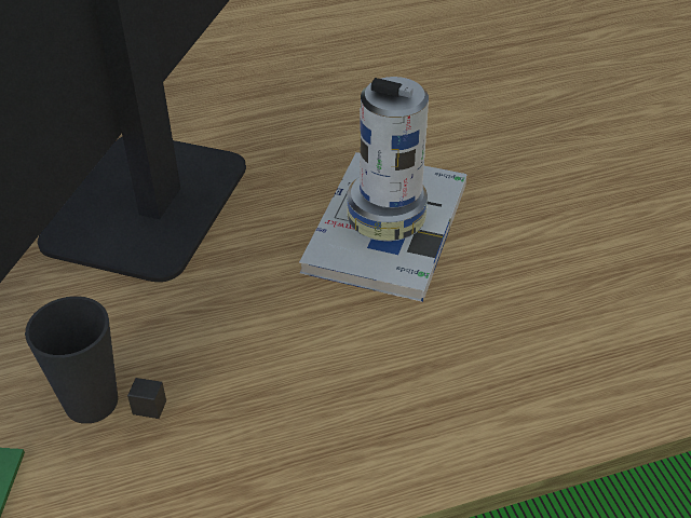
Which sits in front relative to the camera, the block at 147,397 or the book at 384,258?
The block.
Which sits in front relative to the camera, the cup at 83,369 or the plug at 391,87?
The cup.
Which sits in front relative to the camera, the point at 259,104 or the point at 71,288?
The point at 71,288.
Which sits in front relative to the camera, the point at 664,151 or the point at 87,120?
The point at 87,120.
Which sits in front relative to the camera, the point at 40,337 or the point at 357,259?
The point at 40,337.
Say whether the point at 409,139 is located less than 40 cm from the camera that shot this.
No.
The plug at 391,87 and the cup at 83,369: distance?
Approximately 38.4 cm.
